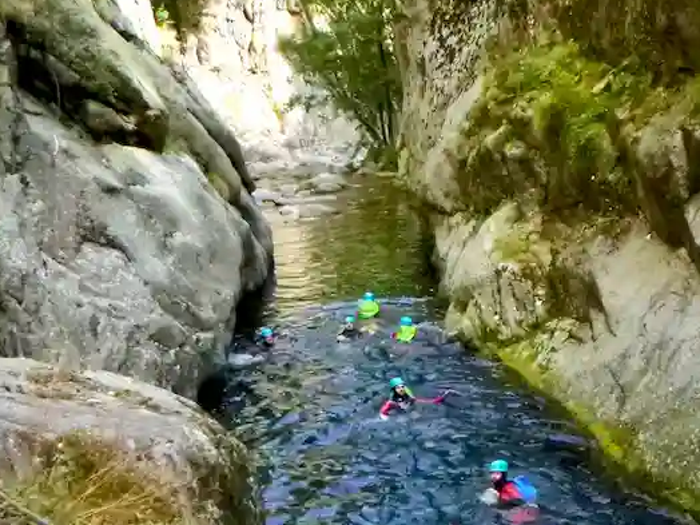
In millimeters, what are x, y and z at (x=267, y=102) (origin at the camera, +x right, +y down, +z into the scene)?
(-4779, -9574, 53886)

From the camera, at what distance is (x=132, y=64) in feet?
49.7

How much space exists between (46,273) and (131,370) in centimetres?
148

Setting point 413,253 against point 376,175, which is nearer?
point 413,253

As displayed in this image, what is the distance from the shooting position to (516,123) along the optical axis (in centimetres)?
1389

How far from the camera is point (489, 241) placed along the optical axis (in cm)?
1433

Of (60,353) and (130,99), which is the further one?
(130,99)

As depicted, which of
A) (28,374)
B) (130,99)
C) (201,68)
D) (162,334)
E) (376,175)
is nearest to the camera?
(28,374)

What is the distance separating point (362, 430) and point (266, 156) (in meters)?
38.1

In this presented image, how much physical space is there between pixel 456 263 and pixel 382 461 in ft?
20.8

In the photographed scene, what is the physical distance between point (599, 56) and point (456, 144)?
4307mm

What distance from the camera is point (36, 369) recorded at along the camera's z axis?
7.08 metres

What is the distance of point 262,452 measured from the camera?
1111 centimetres

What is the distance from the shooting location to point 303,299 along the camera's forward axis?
62.5ft

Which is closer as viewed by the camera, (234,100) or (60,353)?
(60,353)

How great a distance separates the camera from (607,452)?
967 cm

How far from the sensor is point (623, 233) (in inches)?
442

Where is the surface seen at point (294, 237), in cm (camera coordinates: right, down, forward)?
(-165, -79, 2783)

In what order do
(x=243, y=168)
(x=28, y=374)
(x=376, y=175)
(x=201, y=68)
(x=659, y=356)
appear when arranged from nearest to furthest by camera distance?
1. (x=28, y=374)
2. (x=659, y=356)
3. (x=243, y=168)
4. (x=376, y=175)
5. (x=201, y=68)

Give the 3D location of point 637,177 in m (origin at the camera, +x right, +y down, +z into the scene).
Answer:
(3.55, -1.06, 10.63)

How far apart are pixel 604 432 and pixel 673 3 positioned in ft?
16.8

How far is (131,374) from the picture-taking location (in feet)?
35.5

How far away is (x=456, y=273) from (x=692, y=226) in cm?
677
